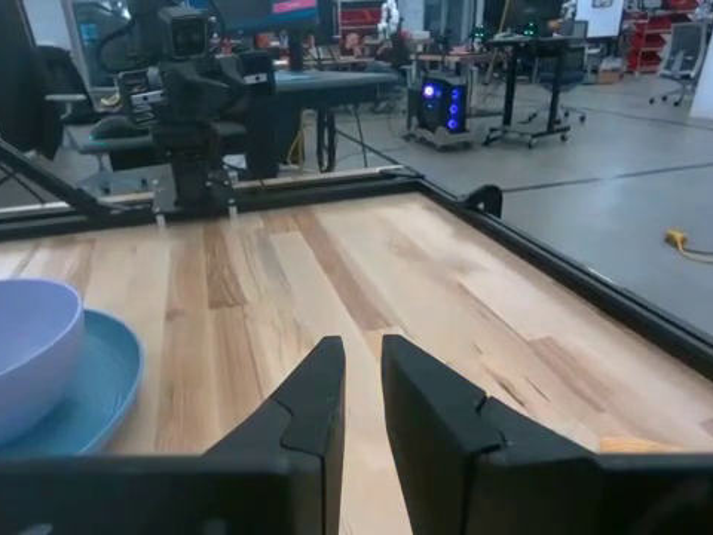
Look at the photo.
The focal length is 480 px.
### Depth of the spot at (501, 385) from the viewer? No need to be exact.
0.37 m

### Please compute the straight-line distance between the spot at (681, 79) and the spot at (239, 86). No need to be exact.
6.37 m

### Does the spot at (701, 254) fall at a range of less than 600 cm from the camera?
yes

